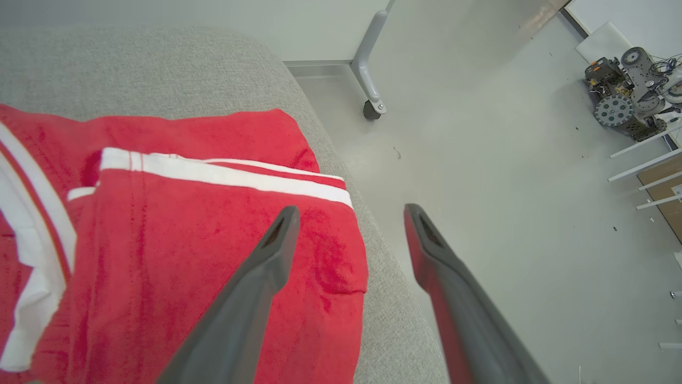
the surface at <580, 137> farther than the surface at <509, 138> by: 28cm
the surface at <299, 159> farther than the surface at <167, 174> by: 9cm
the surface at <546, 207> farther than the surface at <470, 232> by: 21cm
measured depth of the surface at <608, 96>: 173cm
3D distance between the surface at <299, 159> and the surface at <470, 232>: 81cm
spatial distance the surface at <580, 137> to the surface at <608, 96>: 63cm
